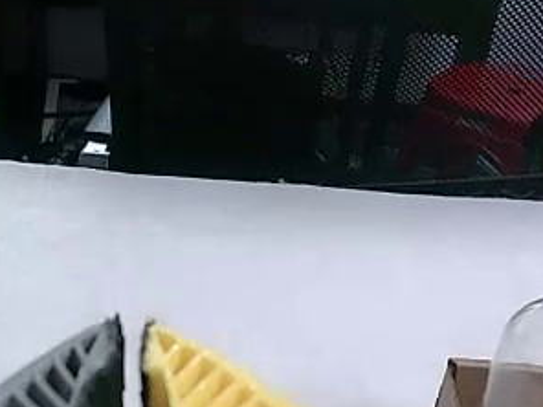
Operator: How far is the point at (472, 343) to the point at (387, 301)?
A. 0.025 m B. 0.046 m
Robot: B
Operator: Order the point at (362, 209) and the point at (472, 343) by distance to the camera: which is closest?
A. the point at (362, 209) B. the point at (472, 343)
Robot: B
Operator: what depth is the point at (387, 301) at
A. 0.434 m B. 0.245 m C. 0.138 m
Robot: A
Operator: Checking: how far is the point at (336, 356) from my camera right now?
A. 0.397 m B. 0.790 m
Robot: A
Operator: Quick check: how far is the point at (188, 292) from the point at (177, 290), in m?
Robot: 0.006 m.
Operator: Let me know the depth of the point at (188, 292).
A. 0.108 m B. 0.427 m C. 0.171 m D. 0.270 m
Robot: B
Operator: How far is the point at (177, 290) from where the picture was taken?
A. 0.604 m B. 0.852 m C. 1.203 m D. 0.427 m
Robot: D
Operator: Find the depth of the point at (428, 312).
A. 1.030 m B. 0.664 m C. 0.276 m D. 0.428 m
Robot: D
